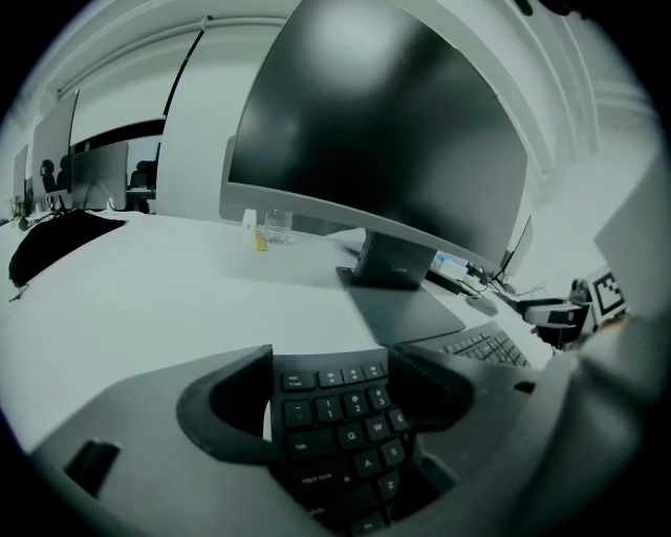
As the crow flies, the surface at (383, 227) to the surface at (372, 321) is 117mm.
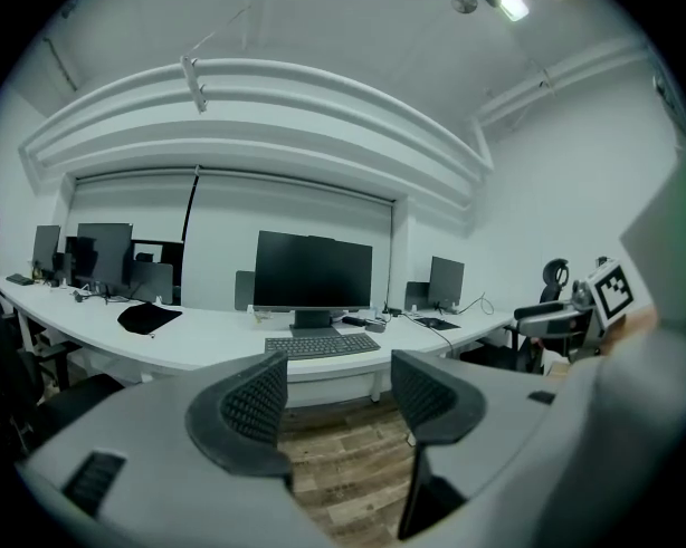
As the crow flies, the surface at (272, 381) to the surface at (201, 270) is 1417mm.
